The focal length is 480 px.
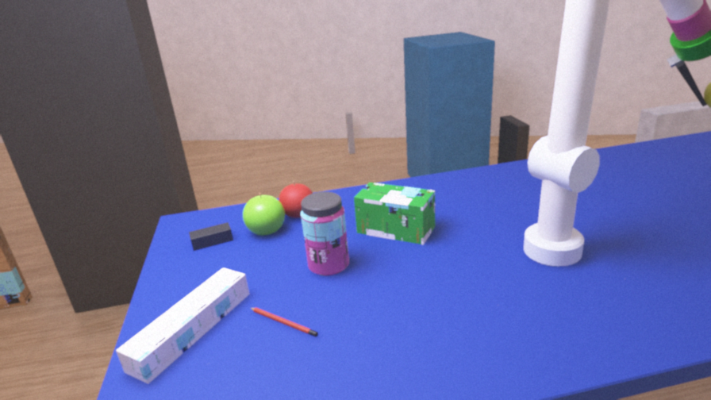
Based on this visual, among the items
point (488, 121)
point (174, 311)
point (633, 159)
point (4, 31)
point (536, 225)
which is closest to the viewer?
point (174, 311)

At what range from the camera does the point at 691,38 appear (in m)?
0.788

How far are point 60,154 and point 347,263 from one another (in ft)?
4.792

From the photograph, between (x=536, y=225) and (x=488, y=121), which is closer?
(x=536, y=225)

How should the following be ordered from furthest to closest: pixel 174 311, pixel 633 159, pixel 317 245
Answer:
pixel 633 159 → pixel 317 245 → pixel 174 311

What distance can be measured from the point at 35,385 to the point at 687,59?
2.077 meters

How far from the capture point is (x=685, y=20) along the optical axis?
0.768 m

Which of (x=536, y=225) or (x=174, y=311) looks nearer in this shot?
(x=174, y=311)

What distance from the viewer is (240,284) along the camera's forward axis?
0.703 metres

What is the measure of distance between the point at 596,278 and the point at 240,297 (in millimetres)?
520

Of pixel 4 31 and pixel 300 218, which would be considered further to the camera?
pixel 4 31

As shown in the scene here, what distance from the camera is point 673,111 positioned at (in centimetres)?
226.0

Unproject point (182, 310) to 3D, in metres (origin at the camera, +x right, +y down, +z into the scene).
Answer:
(-0.232, 0.148, 0.641)

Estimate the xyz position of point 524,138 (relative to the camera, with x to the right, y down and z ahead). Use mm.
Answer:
(884, -321, 2501)

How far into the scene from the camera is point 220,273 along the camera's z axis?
0.714 meters

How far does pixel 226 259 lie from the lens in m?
0.820

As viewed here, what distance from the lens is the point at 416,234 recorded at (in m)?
0.809

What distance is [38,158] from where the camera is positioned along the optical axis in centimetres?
172.7

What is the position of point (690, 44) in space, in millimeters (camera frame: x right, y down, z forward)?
(553, -257, 791)

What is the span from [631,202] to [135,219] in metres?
1.711

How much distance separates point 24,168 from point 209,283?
1.451 meters

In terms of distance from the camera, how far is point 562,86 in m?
0.638

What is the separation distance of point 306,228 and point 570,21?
45.2cm
